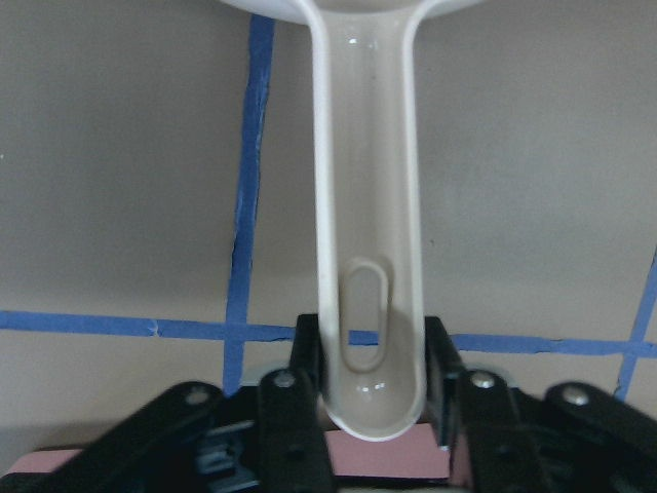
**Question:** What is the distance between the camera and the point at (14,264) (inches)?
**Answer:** Looking through the camera, the point at (14,264) is about 8.4 inches away.

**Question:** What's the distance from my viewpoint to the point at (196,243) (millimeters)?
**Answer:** Seen from the camera, the point at (196,243) lies at a depth of 223 millimeters.

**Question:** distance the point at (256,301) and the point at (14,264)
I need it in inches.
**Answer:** The vector from the point at (256,301) to the point at (14,264) has a length of 4.3 inches.

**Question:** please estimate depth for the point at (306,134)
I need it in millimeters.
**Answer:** In this image, the depth of the point at (306,134) is roughly 223 millimeters.

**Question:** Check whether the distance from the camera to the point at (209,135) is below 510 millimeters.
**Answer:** yes

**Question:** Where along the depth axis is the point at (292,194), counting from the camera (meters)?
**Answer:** The camera sees the point at (292,194) at a depth of 0.227 meters.

